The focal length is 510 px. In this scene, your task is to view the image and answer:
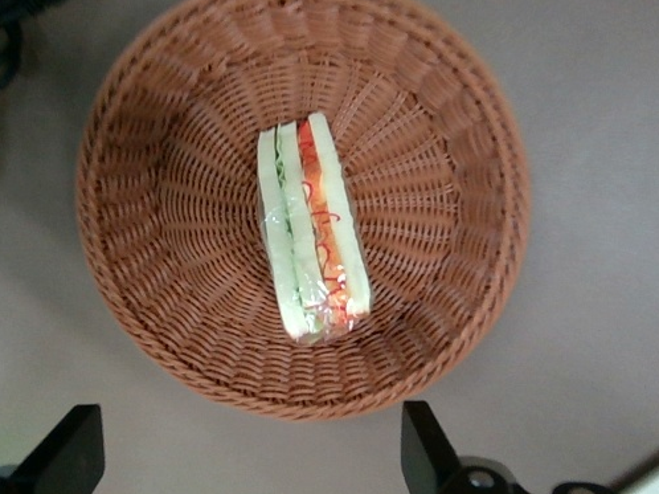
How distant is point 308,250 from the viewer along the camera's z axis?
0.280m

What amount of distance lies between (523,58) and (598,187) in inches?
4.07

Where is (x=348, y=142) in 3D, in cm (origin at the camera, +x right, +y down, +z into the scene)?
(1.3, -7.2, 35.4)

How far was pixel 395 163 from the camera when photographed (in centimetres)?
35.4

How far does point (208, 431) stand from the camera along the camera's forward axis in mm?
446

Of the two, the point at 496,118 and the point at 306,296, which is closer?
the point at 306,296

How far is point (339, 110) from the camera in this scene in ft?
1.145

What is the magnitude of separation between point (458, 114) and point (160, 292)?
0.242m

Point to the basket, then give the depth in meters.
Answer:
(155, 115), 0.347 meters

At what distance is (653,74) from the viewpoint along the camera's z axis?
337 mm

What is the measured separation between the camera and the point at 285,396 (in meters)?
0.372

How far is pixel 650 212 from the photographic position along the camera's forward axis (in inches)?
14.19

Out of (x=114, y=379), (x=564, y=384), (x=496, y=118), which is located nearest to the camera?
(x=496, y=118)

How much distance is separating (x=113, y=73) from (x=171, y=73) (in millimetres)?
36

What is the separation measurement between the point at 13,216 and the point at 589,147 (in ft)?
1.448

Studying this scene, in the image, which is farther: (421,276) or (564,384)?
(564,384)

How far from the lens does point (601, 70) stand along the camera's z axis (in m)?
0.339

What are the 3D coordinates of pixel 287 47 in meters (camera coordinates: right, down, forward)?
(-0.028, -0.133, 0.338)
